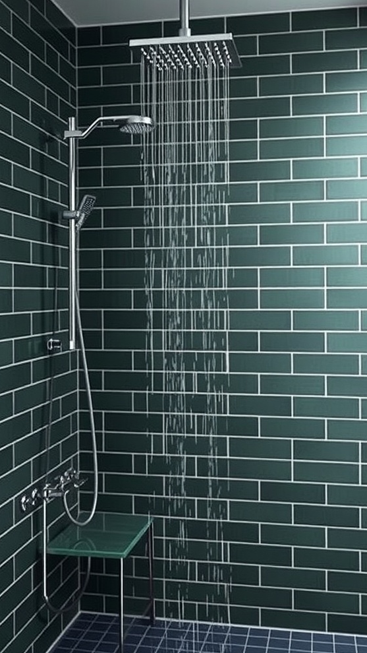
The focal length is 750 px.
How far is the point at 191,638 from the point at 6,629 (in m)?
0.85

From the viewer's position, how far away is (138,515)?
3197mm

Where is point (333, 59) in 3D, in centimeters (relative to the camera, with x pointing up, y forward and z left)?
(107, 300, -60)

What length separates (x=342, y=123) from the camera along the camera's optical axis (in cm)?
299

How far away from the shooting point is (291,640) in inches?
118

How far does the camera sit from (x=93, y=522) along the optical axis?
3109 mm

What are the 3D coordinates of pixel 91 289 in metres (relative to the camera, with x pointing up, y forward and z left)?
(0.16, 3.24, 0.40)

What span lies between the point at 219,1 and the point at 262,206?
0.82m

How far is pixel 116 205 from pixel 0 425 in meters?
1.15

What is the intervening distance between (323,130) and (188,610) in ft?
6.78

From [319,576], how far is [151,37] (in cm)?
235

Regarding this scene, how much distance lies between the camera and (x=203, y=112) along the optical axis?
3.08 meters

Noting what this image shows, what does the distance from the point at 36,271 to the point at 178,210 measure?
0.68 metres

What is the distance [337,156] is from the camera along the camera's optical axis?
3.00m

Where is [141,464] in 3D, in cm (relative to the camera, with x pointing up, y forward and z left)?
(-59, 321, 18)

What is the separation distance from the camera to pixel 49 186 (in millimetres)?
2932

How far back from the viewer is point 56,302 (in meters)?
2.99

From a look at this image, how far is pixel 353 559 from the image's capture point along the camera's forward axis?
3024 millimetres
